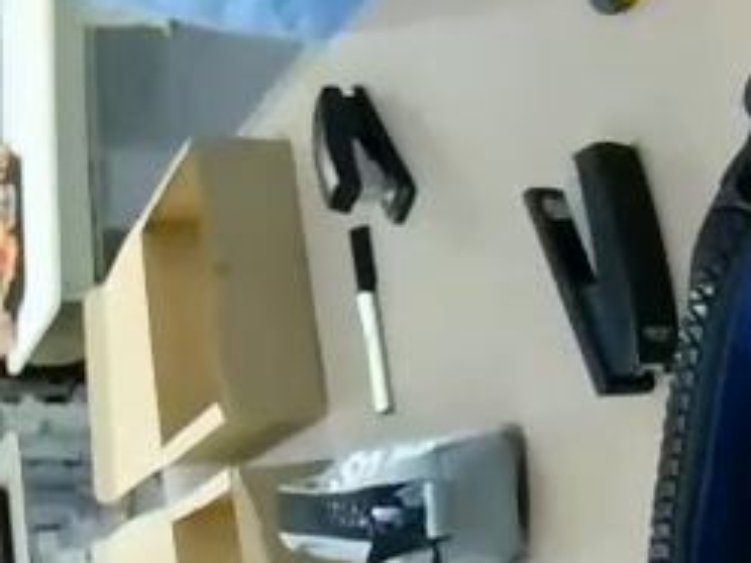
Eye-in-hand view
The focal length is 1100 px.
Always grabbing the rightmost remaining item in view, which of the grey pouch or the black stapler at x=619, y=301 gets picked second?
the grey pouch
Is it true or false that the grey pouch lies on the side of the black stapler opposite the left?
false
